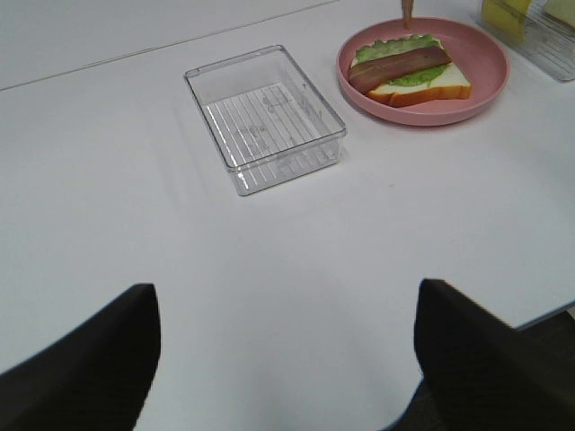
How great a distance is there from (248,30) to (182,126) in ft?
0.756

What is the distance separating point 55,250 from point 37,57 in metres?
0.392

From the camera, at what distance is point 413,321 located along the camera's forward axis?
0.372 metres

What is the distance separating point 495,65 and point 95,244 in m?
0.513

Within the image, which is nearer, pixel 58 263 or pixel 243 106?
pixel 58 263

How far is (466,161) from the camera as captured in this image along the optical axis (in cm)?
48.7

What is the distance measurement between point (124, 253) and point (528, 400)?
0.417 metres

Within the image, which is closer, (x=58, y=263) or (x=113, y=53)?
(x=58, y=263)

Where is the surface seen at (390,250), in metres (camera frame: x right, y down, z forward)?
(0.099, 0.051, 0.419)

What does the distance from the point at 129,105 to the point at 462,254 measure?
44.8cm

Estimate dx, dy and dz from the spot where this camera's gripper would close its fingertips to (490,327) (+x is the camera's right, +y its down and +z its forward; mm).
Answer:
(42, -5, -29)

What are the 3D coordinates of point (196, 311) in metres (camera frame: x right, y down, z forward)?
(-0.079, 0.102, 0.392)

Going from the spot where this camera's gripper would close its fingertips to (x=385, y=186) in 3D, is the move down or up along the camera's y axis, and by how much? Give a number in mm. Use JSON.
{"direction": "up", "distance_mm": 42}

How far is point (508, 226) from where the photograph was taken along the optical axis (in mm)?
428

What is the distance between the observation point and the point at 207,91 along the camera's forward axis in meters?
0.574

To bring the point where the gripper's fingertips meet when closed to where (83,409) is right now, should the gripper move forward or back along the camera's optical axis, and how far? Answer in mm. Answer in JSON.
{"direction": "back", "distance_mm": 43}

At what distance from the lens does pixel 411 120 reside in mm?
513

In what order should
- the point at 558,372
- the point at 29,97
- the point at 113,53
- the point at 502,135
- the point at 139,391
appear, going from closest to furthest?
the point at 558,372 → the point at 139,391 → the point at 502,135 → the point at 29,97 → the point at 113,53

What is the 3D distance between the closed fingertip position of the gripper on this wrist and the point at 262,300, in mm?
281

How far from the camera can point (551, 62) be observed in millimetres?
568

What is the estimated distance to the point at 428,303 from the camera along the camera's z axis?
0.365ft

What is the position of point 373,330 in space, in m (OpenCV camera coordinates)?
(0.073, 0.112, 0.369)

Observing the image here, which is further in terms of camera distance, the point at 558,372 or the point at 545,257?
the point at 545,257

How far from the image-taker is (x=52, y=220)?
47.2cm

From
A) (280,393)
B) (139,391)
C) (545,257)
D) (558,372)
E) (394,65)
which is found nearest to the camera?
(558,372)

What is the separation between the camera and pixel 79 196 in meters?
0.492

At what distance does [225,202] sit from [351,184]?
13.6 centimetres
